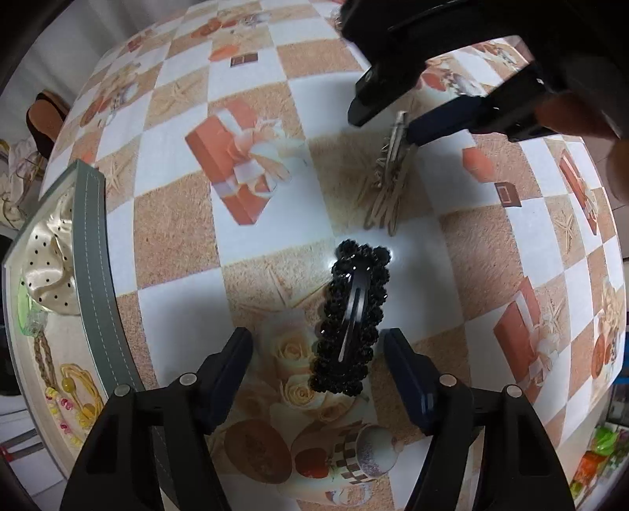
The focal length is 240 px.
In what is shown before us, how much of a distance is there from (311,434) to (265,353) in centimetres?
5.6

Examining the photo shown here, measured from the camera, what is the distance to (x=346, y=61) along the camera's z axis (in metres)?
0.150

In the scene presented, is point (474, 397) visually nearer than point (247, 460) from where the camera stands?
Yes

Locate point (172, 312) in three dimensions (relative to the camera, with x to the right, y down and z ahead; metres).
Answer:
(-0.086, 0.026, 0.124)

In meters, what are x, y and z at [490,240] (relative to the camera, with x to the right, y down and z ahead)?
(0.115, -0.018, 0.130)

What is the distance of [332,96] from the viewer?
0.144 metres

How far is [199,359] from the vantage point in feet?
0.395

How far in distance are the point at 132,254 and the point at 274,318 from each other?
108 mm

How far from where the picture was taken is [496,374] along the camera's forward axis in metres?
0.118

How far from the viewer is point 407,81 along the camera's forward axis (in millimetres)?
76

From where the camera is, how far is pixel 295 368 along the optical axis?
12.1 centimetres

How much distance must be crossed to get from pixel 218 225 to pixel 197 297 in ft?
0.142

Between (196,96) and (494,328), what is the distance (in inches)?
11.11

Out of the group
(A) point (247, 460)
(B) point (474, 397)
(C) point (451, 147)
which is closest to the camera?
(B) point (474, 397)

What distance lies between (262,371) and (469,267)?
0.445 feet

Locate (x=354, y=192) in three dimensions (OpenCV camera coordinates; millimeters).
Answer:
(22, -44, 133)

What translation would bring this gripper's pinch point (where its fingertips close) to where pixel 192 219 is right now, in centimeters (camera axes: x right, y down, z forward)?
(-7.6, -6.4, 0.1)

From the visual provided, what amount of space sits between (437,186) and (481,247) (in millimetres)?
48

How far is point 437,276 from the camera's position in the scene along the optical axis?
0.127 metres

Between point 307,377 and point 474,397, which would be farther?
point 307,377

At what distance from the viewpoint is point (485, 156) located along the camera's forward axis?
0.139 m

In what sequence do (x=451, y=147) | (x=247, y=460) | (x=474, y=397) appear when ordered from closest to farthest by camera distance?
(x=474, y=397)
(x=247, y=460)
(x=451, y=147)

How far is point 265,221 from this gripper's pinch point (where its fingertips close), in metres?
0.067

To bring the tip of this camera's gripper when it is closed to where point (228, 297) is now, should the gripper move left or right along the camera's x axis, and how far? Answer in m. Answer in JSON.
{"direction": "left", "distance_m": 0.048}

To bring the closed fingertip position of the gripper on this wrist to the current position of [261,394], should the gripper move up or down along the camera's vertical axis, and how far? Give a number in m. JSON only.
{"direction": "down", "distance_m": 0.035}

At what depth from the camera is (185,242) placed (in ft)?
0.425
